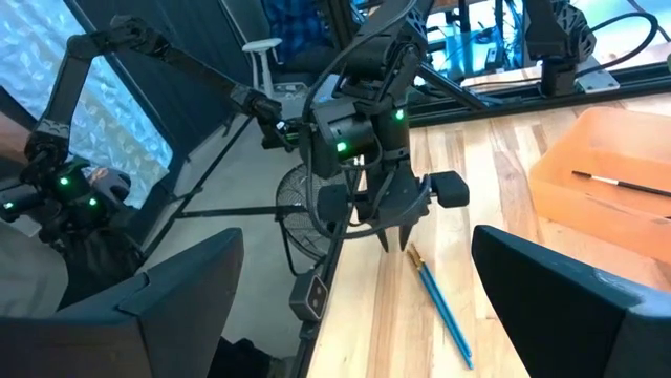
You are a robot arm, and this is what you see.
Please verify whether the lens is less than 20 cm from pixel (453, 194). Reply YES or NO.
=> NO
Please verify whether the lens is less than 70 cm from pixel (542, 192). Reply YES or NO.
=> YES
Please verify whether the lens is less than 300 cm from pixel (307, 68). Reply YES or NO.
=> YES
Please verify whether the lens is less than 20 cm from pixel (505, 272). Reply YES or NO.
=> YES
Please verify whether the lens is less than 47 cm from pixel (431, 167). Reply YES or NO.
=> NO
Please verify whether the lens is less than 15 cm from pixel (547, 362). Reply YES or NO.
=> YES
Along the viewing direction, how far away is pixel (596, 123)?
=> 50.7 cm
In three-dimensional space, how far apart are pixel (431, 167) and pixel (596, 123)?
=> 24.9 cm
